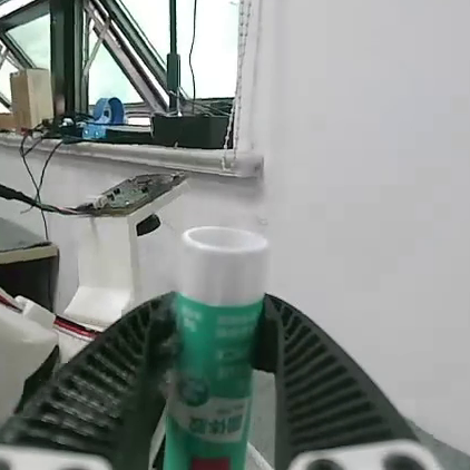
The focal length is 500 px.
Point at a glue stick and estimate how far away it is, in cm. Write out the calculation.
Position in the image: (214, 359)
Edge pixels: (179, 346), (252, 354)
Span in the image = sqrt((252 - 179)^2 + (354 - 346)^2) = 73 px
True span ≈ 1.7 cm
Distance = focal length * true span / span in the image = 500 * 1.7 / 73 = 11.6 cm
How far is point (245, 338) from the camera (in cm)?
11.5
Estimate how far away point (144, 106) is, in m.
1.142
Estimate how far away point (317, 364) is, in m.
0.099
